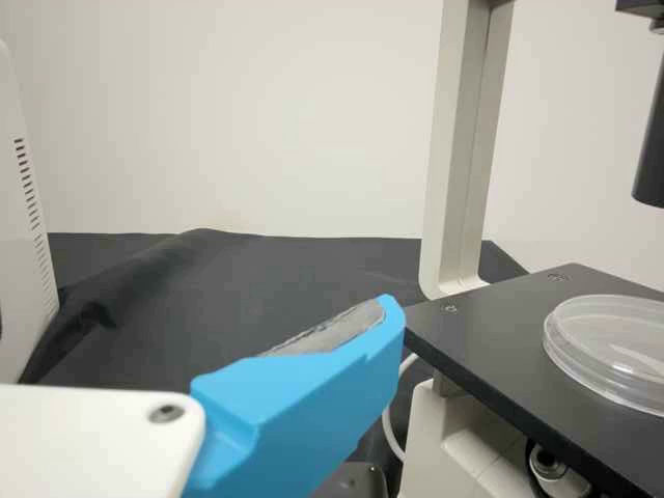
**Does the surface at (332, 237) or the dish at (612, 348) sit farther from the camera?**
the surface at (332, 237)

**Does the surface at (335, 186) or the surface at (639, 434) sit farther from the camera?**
the surface at (335, 186)

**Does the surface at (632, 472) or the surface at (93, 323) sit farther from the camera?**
the surface at (93, 323)

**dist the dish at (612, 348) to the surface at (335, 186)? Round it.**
31 in

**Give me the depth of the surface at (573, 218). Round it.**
36 in

